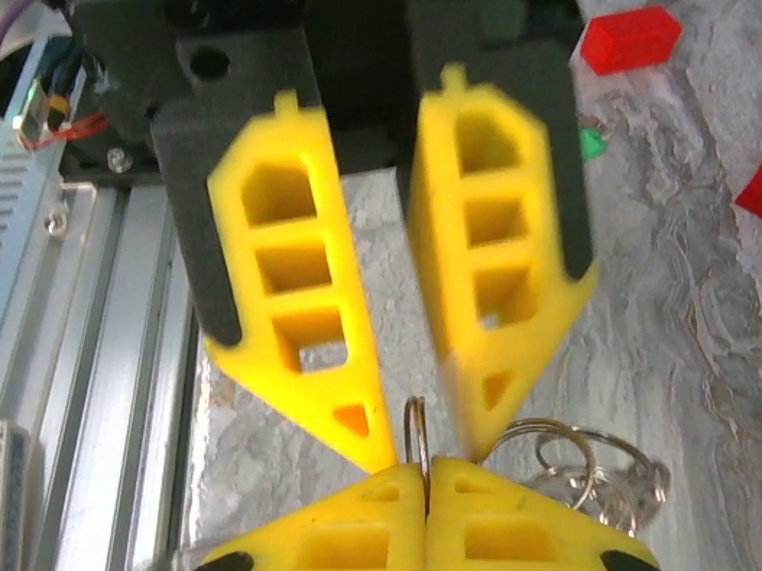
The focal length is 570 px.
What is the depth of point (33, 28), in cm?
39.9
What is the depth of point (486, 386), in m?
0.096
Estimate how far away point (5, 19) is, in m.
0.379
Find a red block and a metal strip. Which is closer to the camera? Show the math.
Red block: at (622, 41), depth ≈ 38.6 cm
Metal strip: at (101, 492), depth ≈ 24.3 cm
Compare the depths: 24.3 < 38.6
Closer to the camera: metal strip
